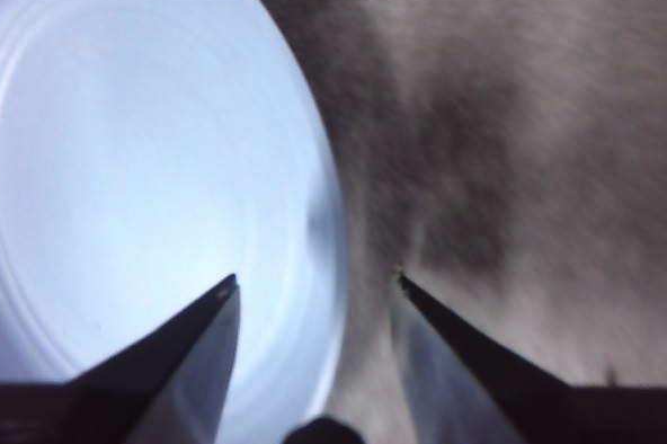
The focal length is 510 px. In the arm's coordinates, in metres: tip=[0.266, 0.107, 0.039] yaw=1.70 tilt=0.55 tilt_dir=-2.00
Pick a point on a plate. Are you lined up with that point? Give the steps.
Plate: at (140, 156)
Spot straight below the gripper: (366, 280)
Error right in the picture ≈ -0.079 m
Error up in the picture ≈ 0.035 m
Picture right, in the arm's axes = (cos(yaw), sin(yaw)) = (cos(1.70), sin(1.70)) = (-0.129, 0.992)
Picture up, in the arm's axes = (-sin(yaw), cos(yaw)) = (-0.992, -0.129)
Move = error right * picture right + error up * picture up = -0.079 * (-0.129, 0.992) + 0.035 * (-0.992, -0.129) = (-0.025, -0.083) m
Target = tip + move = (0.266, 0.107) + (-0.025, -0.083) = (0.241, 0.024) m
Length of the move = sqrt((-0.025)^2 + (-0.083)^2) = 0.087 m
Lined up (within 0.02 m)? 0.087 >= 0.02, so no
